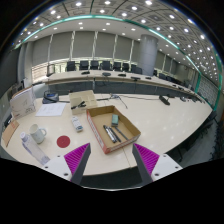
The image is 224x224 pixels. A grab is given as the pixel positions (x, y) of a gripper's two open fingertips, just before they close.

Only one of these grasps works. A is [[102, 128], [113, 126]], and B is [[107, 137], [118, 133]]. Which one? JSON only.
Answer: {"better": "B", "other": "off_balance"}

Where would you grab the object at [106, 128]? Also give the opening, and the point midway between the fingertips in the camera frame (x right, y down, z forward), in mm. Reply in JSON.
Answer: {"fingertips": [[106, 135], [116, 132]], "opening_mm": 72, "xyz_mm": [-4, 142, 535]}

